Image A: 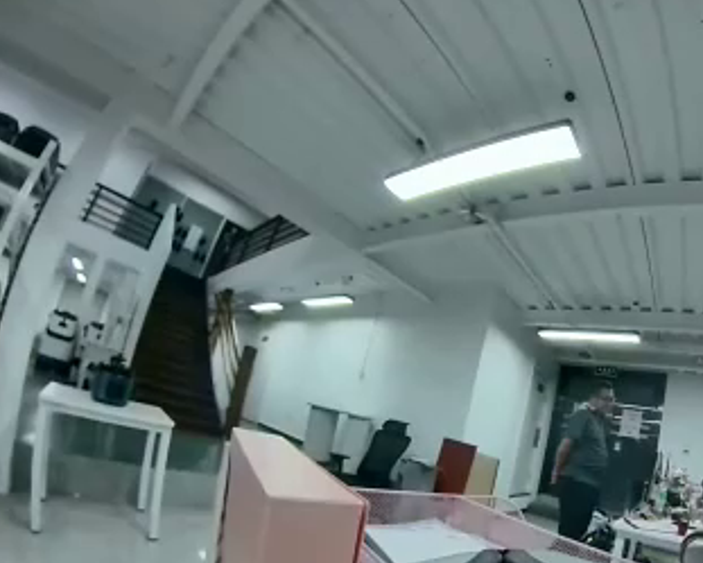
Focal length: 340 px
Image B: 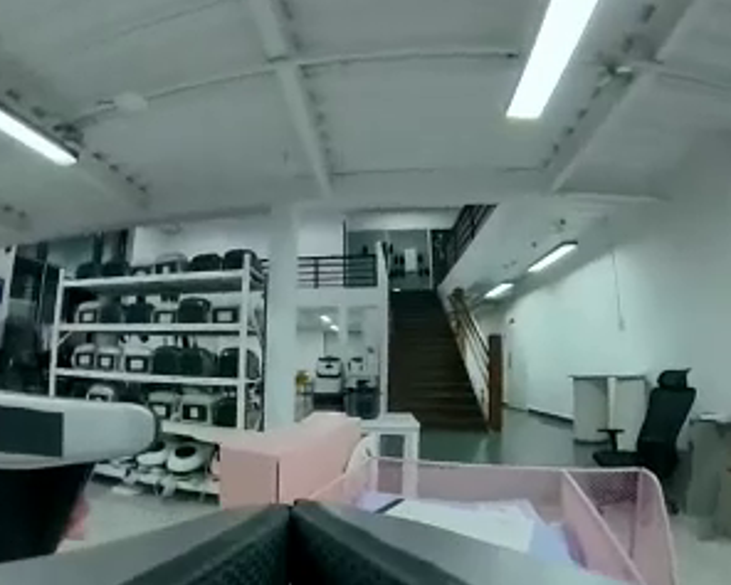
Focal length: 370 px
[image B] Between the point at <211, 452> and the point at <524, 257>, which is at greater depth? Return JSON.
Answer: {"answer": "point at <524, 257>"}
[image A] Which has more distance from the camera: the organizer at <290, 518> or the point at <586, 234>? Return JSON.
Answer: {"answer": "point at <586, 234>"}
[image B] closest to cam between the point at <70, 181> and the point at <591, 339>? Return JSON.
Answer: {"answer": "point at <70, 181>"}
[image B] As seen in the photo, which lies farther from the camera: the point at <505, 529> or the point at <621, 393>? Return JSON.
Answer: {"answer": "point at <621, 393>"}
